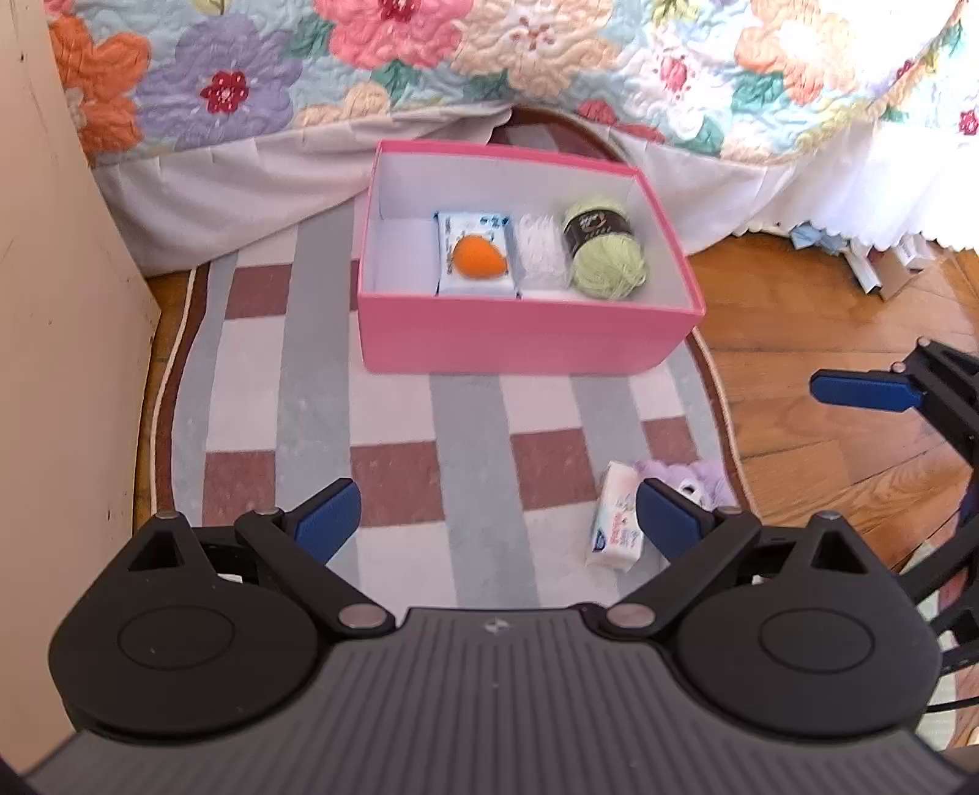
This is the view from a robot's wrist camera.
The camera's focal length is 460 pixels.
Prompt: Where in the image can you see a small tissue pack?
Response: (615,525)

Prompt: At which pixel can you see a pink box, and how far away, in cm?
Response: (525,341), 37.1 cm

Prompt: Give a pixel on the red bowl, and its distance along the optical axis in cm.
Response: No red bowl in view, so I can't say.

